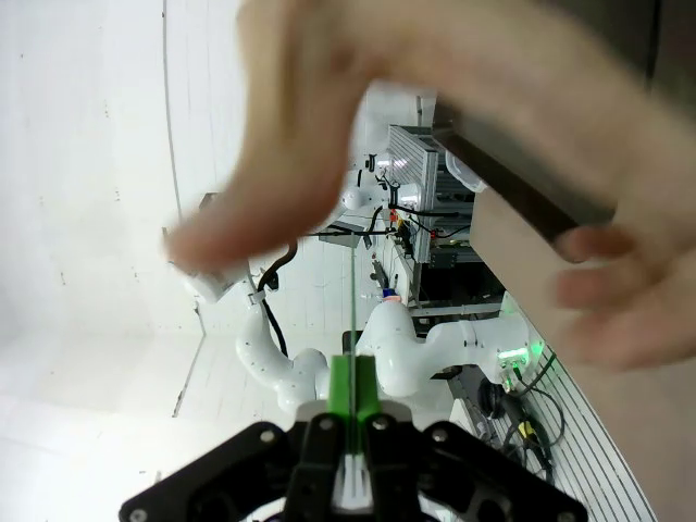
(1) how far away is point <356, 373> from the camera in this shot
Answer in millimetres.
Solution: The camera is 129 mm from point <356, 373>.
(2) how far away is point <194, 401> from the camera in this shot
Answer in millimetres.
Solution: The camera is 3004 mm from point <194, 401>.
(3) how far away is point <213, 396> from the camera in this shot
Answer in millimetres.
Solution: The camera is 3087 mm from point <213, 396>.
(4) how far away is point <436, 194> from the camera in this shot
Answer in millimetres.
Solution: The camera is 1904 mm from point <436, 194>.
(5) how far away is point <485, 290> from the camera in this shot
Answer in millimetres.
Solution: The camera is 2382 mm from point <485, 290>.
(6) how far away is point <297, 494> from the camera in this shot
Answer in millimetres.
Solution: The camera is 77 mm from point <297, 494>.
